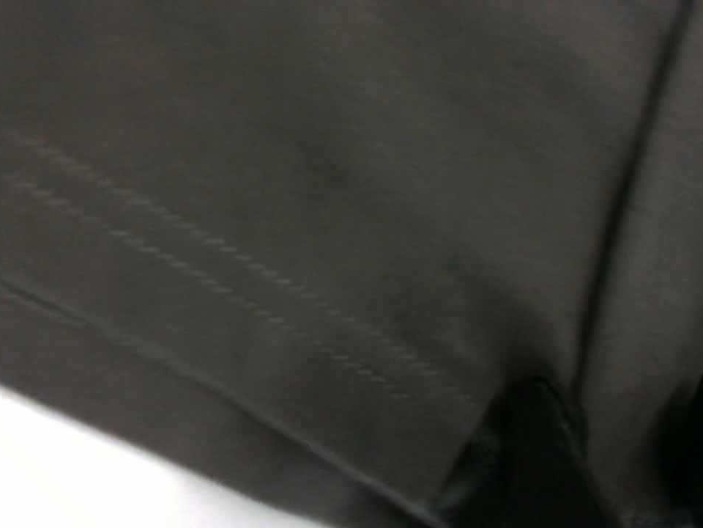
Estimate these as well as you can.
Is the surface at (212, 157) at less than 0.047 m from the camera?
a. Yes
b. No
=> b
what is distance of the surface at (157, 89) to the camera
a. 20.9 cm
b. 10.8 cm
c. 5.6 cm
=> b
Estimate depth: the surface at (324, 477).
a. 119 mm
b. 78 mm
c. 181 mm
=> a
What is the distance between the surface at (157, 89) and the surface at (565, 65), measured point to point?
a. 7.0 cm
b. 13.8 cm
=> a
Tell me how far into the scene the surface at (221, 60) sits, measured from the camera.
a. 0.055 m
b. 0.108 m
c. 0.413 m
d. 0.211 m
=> b
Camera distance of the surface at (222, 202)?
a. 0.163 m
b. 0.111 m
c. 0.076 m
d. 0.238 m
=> b
